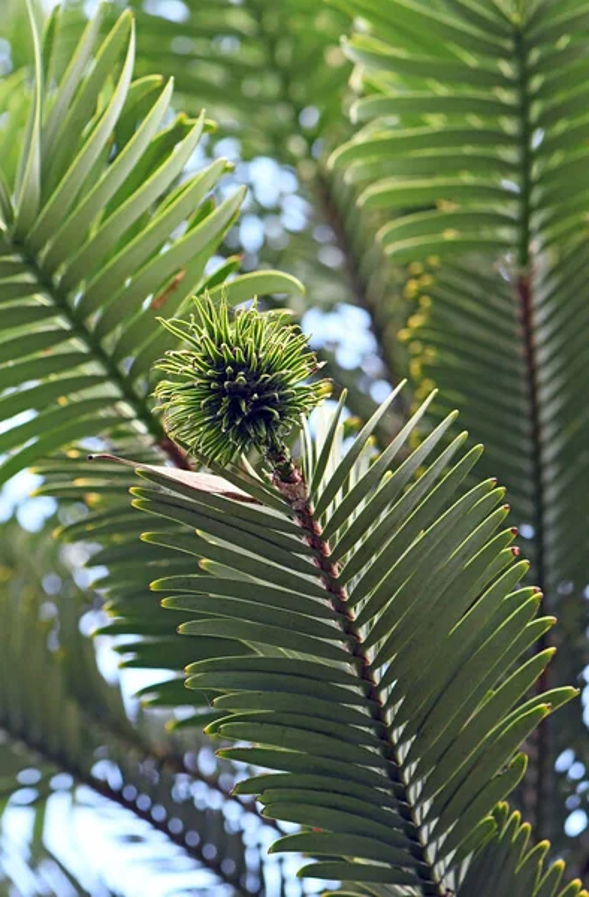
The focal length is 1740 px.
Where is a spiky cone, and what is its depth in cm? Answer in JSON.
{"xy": [236, 381], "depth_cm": 84.7}
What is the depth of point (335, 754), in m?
0.871
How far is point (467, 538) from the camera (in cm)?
85.0
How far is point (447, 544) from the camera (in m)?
0.851
